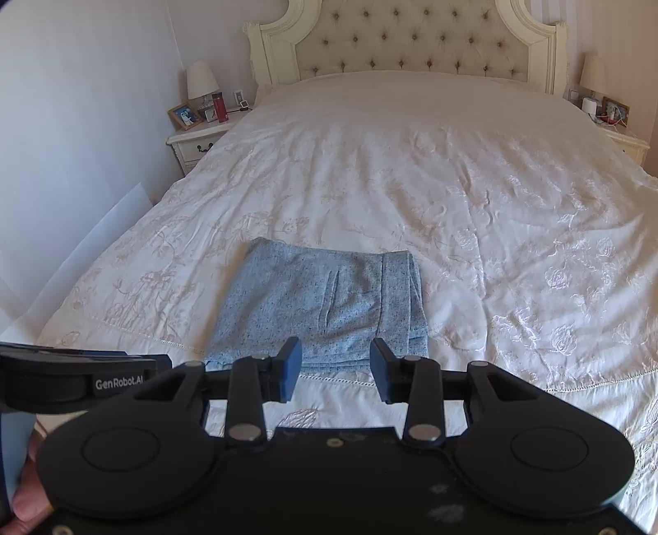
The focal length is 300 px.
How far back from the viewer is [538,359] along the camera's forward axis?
357 millimetres

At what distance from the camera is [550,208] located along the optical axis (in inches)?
23.08

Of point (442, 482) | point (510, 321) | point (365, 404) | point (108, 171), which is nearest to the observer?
point (442, 482)

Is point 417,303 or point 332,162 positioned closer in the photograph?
point 417,303

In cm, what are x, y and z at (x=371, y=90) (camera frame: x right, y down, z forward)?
(16.5, -85.3, 129.5)

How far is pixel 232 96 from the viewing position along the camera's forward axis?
5.906ft

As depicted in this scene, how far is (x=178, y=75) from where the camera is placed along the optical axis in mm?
1619

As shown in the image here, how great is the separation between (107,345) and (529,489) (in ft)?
2.148

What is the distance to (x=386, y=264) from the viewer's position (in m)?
0.478

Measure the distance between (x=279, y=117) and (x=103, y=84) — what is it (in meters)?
1.049

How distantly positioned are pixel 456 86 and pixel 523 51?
0.636 meters

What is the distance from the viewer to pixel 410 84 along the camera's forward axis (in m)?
1.296

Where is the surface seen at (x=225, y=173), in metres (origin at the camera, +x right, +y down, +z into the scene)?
(-0.355, -0.310, 0.914)

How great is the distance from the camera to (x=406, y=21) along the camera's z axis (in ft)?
4.140

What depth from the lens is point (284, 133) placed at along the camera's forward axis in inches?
42.81

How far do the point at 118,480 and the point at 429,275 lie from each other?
0.501 metres

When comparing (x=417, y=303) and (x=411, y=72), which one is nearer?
(x=417, y=303)

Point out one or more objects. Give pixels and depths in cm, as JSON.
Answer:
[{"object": "lamp", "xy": [202, 82], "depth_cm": 158.3}, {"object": "nightstand", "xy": [197, 144], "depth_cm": 169.0}, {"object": "cream embroidered bedspread", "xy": [473, 205], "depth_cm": 62.0}, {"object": "red bottle", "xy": [221, 108], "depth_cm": 156.7}]
